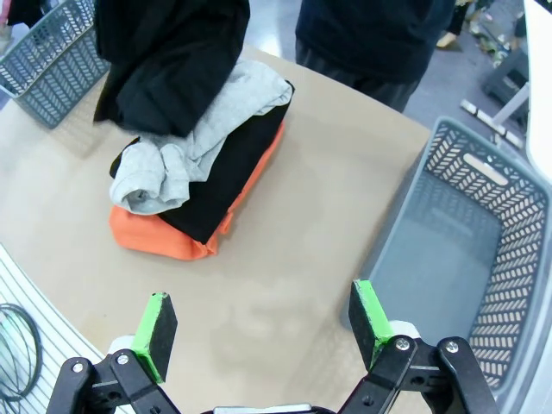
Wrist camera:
<question>Which of the spot at pixel (257, 391) or the spot at pixel (273, 232) is the shorter distance from the camera?</question>
<answer>spot at pixel (257, 391)</answer>
<question>For my depth test, please say which of the spot at pixel (63, 297) and the spot at pixel (474, 380) is the farther object.</question>
<answer>spot at pixel (63, 297)</answer>
<question>For this image, determine the depth of the spot at pixel (264, 93). Measure in cm.</question>
<answer>38.5</answer>
<question>Estimate the camera's range to the spot at pixel (446, 380). Measure in cm.</question>
<answer>7.9</answer>
